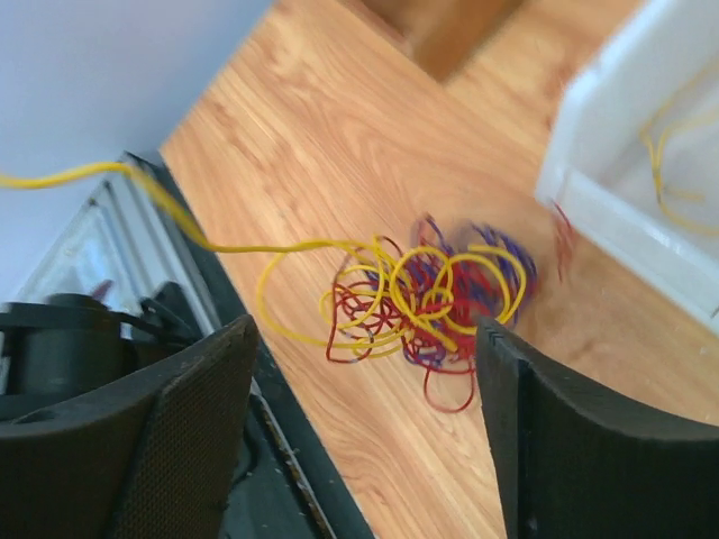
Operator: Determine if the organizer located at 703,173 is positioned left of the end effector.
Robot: no
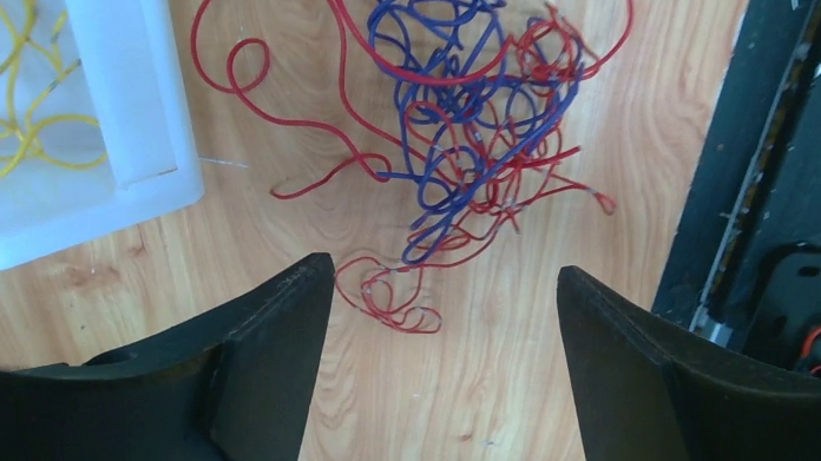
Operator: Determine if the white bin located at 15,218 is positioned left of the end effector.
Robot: yes
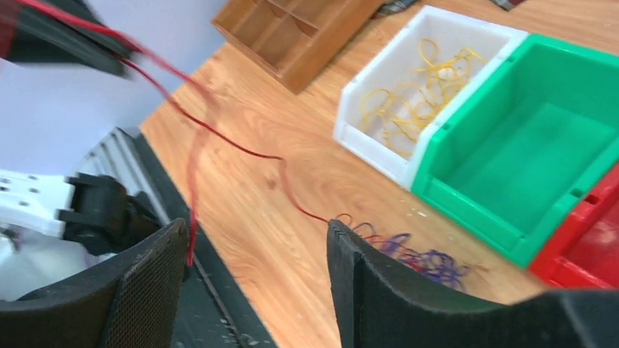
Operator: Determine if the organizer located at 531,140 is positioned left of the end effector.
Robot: no
